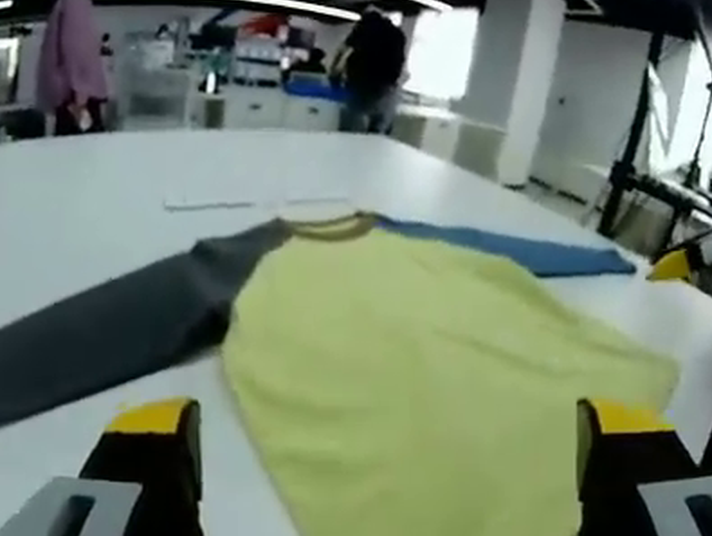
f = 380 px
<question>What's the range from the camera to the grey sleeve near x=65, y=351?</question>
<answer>around 21.6 centimeters</answer>
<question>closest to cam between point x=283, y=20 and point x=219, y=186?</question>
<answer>point x=219, y=186</answer>
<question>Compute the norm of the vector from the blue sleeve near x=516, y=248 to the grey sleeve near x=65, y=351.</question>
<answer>around 53.3 centimeters</answer>
